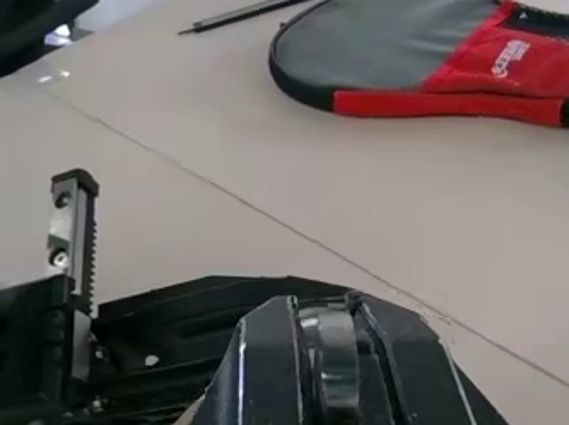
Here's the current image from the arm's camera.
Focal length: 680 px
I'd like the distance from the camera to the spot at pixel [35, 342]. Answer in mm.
153 millimeters
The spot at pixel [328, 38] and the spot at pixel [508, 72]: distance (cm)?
13.7 centimeters
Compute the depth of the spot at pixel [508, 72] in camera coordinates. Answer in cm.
41.4 centimeters
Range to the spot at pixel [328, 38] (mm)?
497 millimeters
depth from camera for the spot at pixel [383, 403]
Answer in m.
0.066 meters
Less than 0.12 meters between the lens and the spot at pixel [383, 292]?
no
